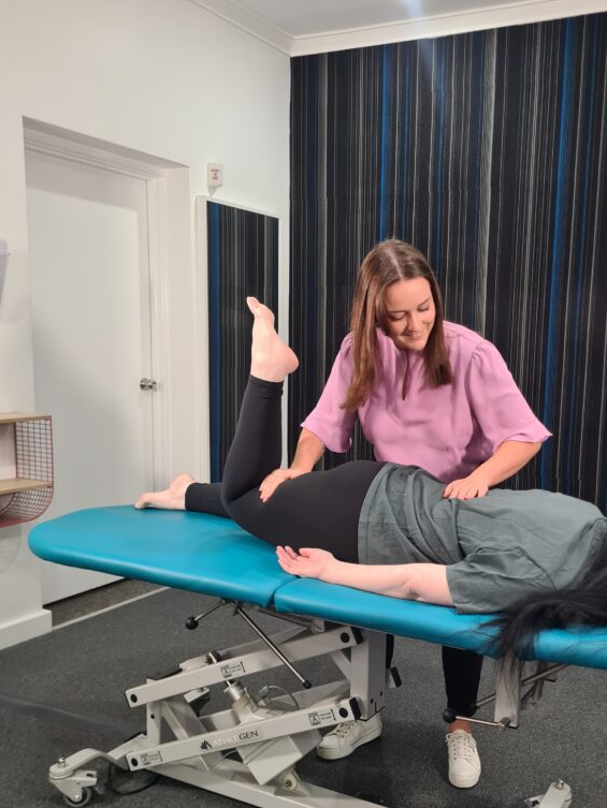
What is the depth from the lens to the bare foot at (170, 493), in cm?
242.8
